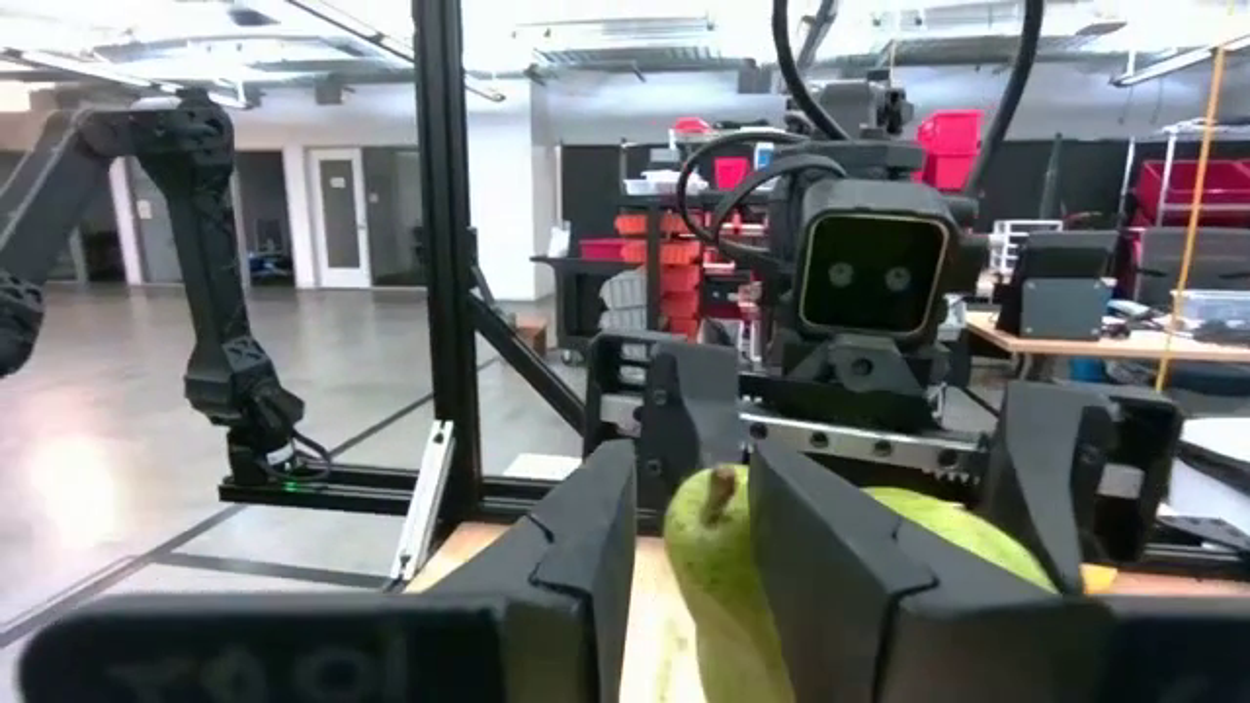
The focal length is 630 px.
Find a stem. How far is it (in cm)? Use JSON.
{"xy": [723, 479], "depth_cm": 11.3}
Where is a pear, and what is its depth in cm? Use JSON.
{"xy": [706, 578], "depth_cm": 10.8}
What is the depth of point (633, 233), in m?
2.663
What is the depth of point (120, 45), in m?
4.778
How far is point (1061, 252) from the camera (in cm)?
191.1
